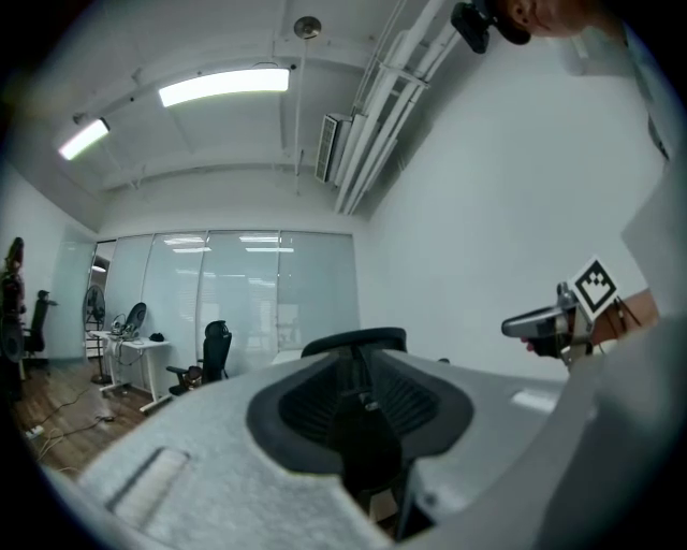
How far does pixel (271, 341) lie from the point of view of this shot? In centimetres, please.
Approx. 181.2 centimetres
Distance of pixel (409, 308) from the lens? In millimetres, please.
Approx. 1586 millimetres
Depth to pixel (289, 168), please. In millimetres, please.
Approx. 2403 millimetres
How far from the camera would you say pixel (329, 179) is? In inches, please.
Approx. 79.2 inches
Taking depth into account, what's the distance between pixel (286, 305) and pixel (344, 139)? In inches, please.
Approx. 81.1 inches
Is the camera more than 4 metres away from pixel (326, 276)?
No
